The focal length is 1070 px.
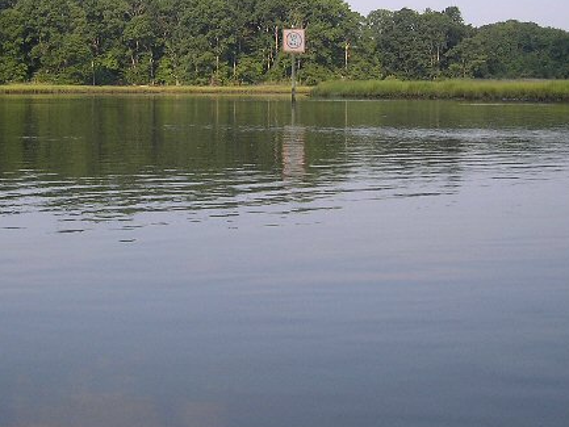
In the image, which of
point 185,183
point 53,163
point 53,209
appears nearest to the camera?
point 53,209

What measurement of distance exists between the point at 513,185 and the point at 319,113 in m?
30.1

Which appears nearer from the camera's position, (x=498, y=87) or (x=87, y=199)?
(x=87, y=199)

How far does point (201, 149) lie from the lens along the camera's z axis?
22.5m

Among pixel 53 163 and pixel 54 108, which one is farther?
pixel 54 108

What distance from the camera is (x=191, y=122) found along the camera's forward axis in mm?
34639

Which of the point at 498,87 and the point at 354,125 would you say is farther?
the point at 498,87

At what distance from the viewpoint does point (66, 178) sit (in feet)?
52.7

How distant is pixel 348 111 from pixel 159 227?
38.2 m

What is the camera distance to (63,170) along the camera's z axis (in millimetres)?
17450

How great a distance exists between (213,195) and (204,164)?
488cm

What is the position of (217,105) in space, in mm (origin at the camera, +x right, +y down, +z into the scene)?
(-3435, -5527, 54870)

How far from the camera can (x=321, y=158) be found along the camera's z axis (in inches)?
803

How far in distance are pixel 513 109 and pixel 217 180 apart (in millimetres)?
35088

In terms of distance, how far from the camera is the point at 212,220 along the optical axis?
11.4 m

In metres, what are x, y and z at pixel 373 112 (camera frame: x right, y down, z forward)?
(3.88, -4.39, 46.29)

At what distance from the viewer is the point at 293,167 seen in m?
18.3

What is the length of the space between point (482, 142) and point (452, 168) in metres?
7.37

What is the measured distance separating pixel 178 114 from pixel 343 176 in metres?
25.3

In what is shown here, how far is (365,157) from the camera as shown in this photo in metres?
20.7

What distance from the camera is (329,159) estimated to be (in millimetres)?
20093

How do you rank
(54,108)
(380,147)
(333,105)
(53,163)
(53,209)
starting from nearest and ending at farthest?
(53,209)
(53,163)
(380,147)
(54,108)
(333,105)

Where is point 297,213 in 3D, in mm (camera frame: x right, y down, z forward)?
(149, 0, 12094)
